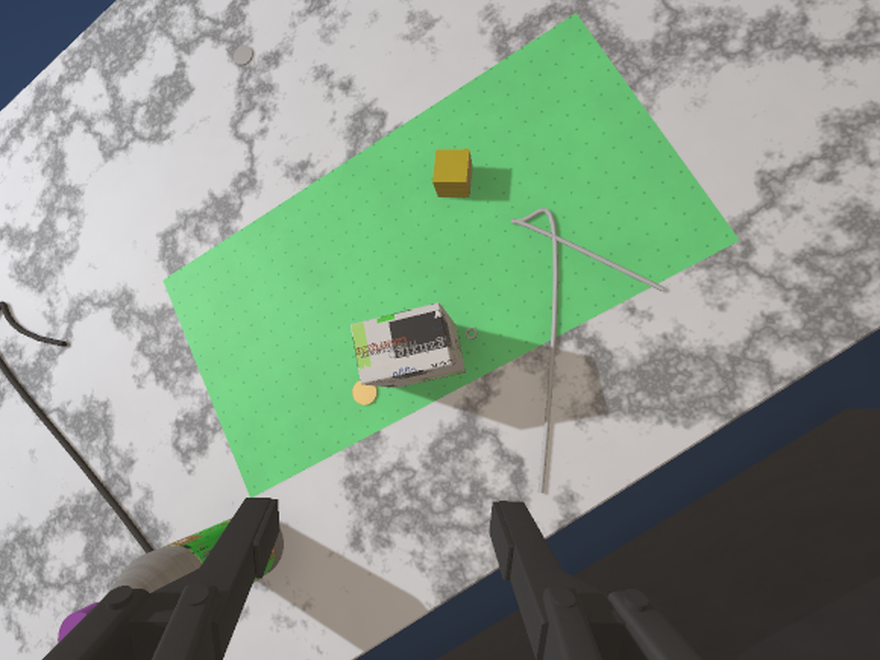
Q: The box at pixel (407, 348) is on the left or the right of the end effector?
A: Right, I think.
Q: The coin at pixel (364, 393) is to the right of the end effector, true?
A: No
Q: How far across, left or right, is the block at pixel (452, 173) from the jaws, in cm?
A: Close to 5.4 centimetres right.
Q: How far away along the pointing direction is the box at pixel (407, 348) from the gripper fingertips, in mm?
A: 195 millimetres forward.
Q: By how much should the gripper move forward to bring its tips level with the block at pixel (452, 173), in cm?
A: 30.9 centimetres from the fingertips.
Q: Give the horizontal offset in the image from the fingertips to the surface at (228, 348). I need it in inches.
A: Estimate: 6.7 inches left.
